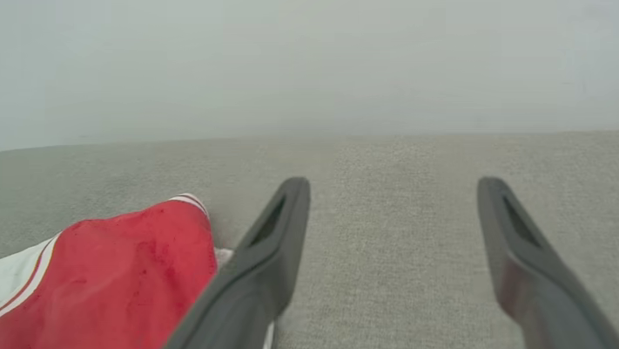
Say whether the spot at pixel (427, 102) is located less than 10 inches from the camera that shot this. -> No
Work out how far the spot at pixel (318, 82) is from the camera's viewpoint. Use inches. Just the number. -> 25.7
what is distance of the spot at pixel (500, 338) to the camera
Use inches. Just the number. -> 9.2
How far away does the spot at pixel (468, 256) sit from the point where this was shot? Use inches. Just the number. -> 11.3
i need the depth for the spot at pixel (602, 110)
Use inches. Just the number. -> 20.9
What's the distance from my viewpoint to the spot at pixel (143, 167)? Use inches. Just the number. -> 20.2
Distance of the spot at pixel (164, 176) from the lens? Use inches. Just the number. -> 18.9
